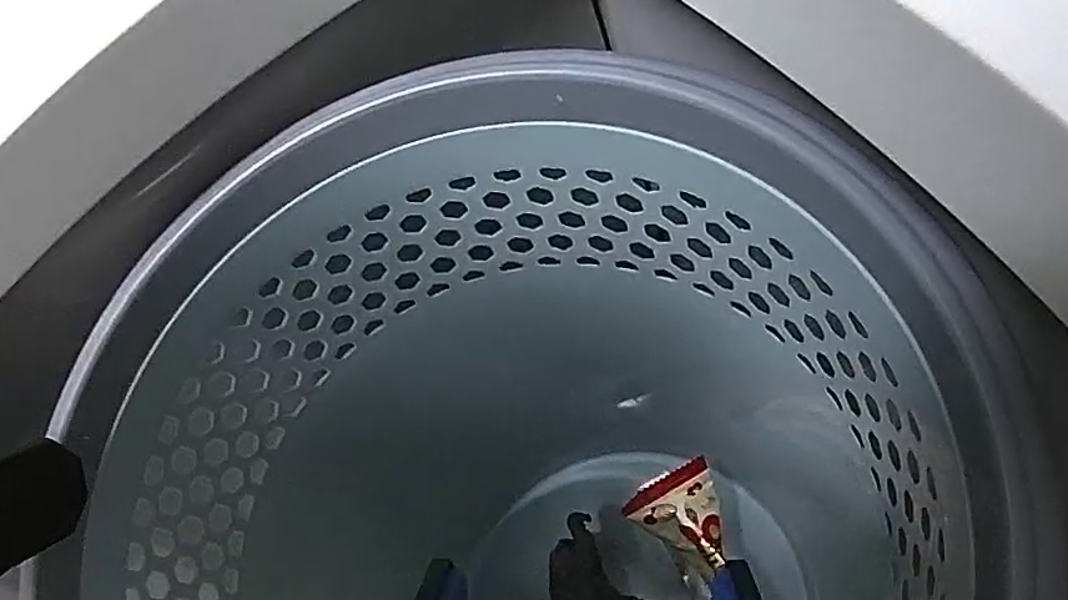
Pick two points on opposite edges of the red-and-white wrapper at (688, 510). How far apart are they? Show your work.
Real span ≈ 4.6 cm
Endpoints: (655, 478), (723, 543)
Apparent span = √((723 - 655)² + (543 - 478)²) = 94 px
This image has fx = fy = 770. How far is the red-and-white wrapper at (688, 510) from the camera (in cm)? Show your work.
Distance = focal length · real span / apparent span = 770 · 4.6 / 94 = 37.7 cm
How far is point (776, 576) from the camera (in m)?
0.32
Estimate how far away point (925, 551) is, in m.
0.17
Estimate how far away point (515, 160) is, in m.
0.22
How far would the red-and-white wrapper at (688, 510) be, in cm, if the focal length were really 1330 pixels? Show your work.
Distance = focal length · real span / apparent span = 1330 · 4.6 / 94 = 65.1 cm
